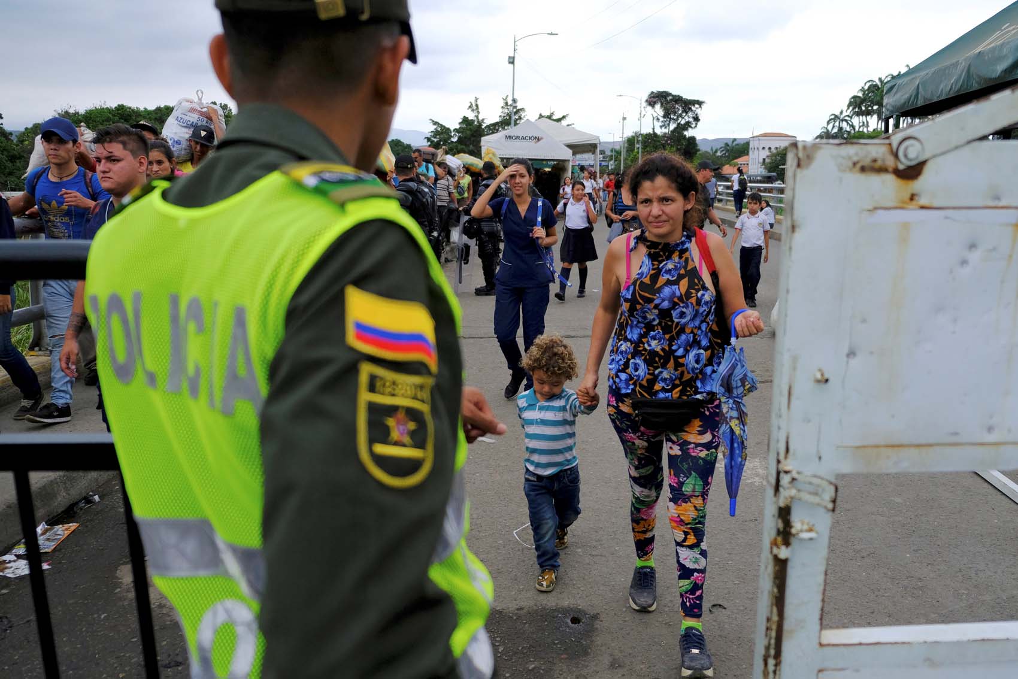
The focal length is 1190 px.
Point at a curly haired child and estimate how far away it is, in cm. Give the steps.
Position in the image: (551, 449)
Opposite edges: (549, 590), (551, 335)
Size in the image = sqrt((551 - 549)**2 + (590 - 335)**2) = 255 px
Actual size ~ 96.4 cm
Depth = focal length * actual size / size in the image = 1190 * 96.4 / 255 = 449.9 cm
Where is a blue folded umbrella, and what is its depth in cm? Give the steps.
Position in the image: (733, 411)
Opposite edges: (733, 314), (733, 515)
Size in the image = 515 - 314 = 201 px
Actual size ~ 67.8 cm
Depth = focal length * actual size / size in the image = 1190 * 67.8 / 201 = 401.4 cm
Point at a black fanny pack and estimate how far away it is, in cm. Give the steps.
Position in the image: (666, 412)
Opposite edges: (634, 414), (702, 411)
Size in the image = sqrt((702 - 634)**2 + (414 - 411)**2) = 68 px
Actual size ~ 23.2 cm
Depth = focal length * actual size / size in the image = 1190 * 23.2 / 68 = 406.0 cm
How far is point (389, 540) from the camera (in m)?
2.29
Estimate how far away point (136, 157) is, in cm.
530.2
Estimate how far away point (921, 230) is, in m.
2.80
